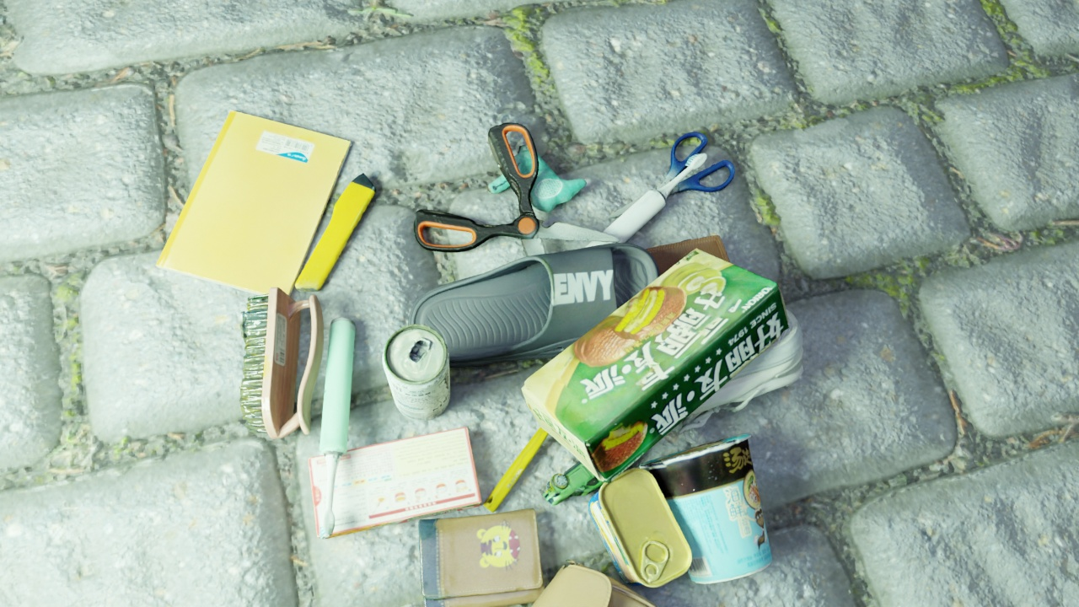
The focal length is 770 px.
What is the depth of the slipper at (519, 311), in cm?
78.0
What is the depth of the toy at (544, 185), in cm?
88.7
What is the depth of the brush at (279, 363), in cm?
76.2
